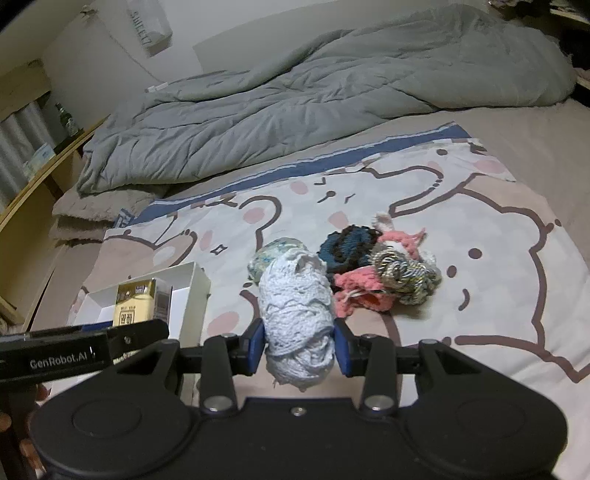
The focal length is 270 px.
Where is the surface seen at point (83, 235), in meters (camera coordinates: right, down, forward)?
(-0.734, -0.073, 0.709)

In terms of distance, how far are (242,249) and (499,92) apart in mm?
820

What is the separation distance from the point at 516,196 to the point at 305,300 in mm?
403

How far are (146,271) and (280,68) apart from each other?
0.81 metres

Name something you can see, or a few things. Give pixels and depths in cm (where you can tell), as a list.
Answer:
- tissue pack (135, 303): 18.1 cm
- wooden shelf (51, 168)
- box (192, 295): 36.4 cm
- multicolour skein (406, 271): 24.9 cm
- white yarn ball (297, 314): 12.8 cm

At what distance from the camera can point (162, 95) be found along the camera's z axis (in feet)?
2.59

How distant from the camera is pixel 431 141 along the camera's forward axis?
47.3 cm

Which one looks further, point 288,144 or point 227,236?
point 288,144

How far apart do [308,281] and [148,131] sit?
88.0 centimetres

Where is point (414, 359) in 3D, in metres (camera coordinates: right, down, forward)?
(0.039, 0.035, 0.084)

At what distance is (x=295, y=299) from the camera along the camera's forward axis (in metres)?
0.13

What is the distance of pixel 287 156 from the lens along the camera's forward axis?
677 millimetres

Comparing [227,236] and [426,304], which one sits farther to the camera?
[227,236]

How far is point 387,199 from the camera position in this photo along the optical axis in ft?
1.42

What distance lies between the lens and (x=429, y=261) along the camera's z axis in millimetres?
322

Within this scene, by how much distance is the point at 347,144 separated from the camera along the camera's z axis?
2.043ft

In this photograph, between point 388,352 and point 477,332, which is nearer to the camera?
point 388,352

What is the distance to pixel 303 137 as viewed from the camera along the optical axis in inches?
26.36
